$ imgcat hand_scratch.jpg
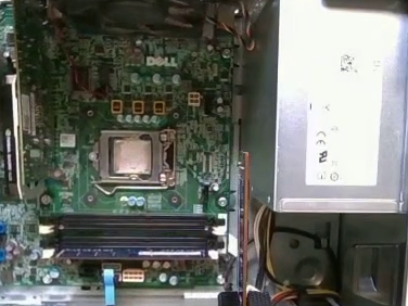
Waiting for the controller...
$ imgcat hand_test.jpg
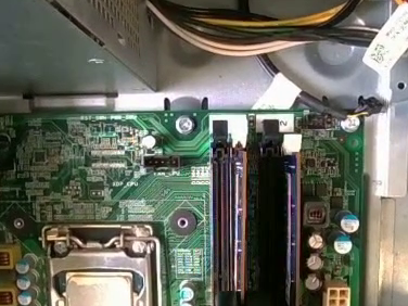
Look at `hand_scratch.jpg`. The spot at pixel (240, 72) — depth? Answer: 39.6 cm
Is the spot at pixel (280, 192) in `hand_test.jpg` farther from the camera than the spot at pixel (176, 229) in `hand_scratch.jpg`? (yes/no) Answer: no
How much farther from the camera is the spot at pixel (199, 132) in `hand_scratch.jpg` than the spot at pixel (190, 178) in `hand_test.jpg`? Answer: 19.7 cm
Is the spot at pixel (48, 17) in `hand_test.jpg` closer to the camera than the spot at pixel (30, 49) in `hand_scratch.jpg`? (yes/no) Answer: yes
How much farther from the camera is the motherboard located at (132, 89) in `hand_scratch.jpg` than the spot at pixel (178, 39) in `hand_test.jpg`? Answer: 18.6 cm
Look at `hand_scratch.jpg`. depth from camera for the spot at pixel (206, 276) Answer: 39.1 cm
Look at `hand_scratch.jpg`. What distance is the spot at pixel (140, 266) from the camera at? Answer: 38.1 cm
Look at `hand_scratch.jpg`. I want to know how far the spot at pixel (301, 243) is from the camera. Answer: 40.4 cm
